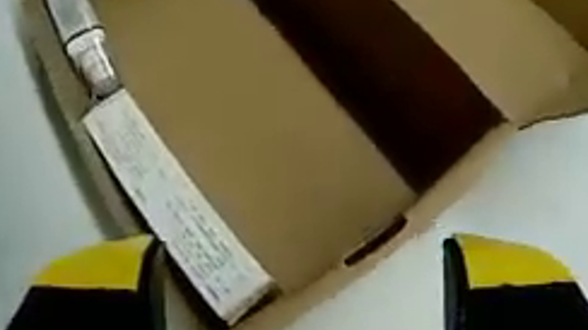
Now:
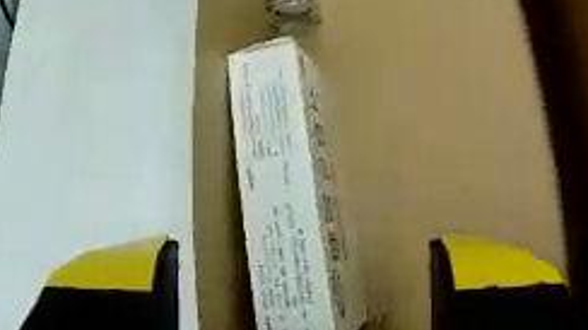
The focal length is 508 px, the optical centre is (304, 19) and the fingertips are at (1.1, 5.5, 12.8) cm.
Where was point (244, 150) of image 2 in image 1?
[124, 174]
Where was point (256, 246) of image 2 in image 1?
[168, 234]
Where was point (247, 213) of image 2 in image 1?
[149, 218]
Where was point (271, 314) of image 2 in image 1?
[208, 281]
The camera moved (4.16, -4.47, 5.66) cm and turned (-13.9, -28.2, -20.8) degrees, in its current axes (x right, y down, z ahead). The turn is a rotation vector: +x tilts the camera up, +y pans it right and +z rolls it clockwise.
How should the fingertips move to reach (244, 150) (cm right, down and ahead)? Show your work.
Same point in image 1: (124, 174)
Lens distortion: large, but it mostly cancels out here
With the camera's turn undone = (124, 174) rotated by (13.9, 28.2, 20.8) degrees = (361, 18)
Parallax in y = 18 - 150 = -132 px
Pixels from centre = 18 - 19 = -1 px
Depth = (focal length * move down - pixels from centre * move ahead) / parallax = (508 * (-4.47) - (-1) * 5.66) / (-132) = (-2270.76 - (-5.66)) / (-132) = -2265.1 / (-132) = 17.2 cm
Right of the camera = (x - centre x) * depth / focal length = (244 - 304) * 17.2 / 508 = -2.0 cm
Down from the camera = (y - centre y) * depth / focal length = (150 - 19) * 17.2 / 508 = 4.4 cm
Offset = (right, down, depth) - fingertips = (-2.0, 4.4, 17.2) - (1.1, 5.5, 12.8) = (-3.1, -1.1, 4.4) cm
Between the fingers? no
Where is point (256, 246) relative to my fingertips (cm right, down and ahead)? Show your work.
Same point in image 1: (168, 234)
Lens distortion: large, but it mostly cancels out here
With the camera's turn undone = (168, 234) rotated by (13.9, 28.2, 20.8) degrees = (379, 83)
Parallax in y = 83 - 246 = -163 px
Pixels from centre = 83 - 19 = 64 px
Depth = (focal length * move down - pixels from centre * move ahead) / parallax = (508 * (-4.47) - 64 * 5.66) / (-163) = (-2270.76 - 362.24) / (-163) = -2633 / (-163) = 16.2 cm
Right of the camera ≈ -1.6 cm
Down from the camera ≈ 7.8 cm
Offset = (right, down, depth) - fingertips = (-1.6, 7.8, 16.2) - (1.1, 5.5, 12.8) = (-2.7, 2.3, 3.4) cm
Between the fingers? no
